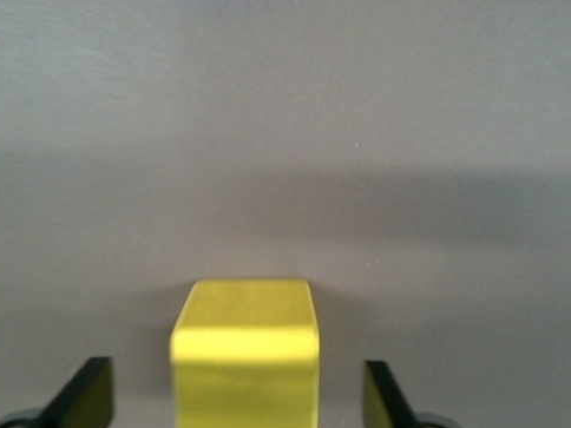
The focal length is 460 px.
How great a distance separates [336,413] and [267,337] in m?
0.08

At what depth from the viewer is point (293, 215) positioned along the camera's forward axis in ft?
0.64

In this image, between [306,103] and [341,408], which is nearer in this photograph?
[306,103]

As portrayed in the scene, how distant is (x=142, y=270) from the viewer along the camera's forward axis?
0.652 feet

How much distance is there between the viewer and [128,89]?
0.598ft

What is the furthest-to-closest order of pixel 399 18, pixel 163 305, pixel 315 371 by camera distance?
pixel 163 305 → pixel 399 18 → pixel 315 371

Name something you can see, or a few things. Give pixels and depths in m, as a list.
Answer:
- block (247, 367): 0.154 m

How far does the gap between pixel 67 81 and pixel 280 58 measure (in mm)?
87

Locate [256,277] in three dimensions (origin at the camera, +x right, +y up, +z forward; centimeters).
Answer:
(-1.3, -2.8, 20.1)

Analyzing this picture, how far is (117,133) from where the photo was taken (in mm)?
186

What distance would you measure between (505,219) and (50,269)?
7.84 inches

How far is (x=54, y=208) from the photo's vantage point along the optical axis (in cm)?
19.2

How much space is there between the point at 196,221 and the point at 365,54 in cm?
9.7

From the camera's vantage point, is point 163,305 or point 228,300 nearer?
point 228,300

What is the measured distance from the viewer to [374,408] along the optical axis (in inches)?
5.29

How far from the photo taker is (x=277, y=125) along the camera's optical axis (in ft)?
0.61

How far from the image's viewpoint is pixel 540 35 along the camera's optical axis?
18.2 cm

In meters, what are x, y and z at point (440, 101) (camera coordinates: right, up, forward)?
(0.063, 0.046, 0.187)
